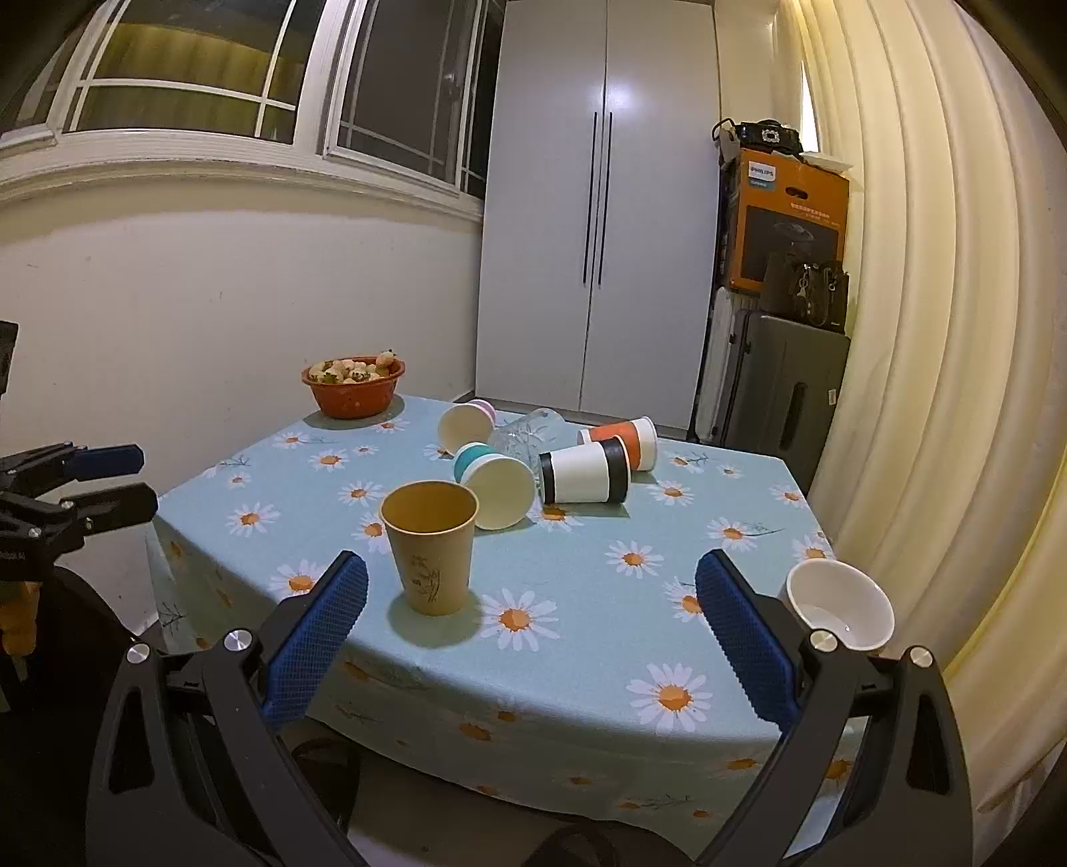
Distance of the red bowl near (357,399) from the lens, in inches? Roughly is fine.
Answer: About 24 in.
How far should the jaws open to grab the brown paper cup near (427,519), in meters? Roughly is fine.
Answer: About 0.06 m.
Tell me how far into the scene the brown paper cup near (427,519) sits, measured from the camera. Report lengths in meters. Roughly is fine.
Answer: About 0.31 m.
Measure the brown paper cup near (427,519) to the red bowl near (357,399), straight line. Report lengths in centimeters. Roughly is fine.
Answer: About 38 cm.
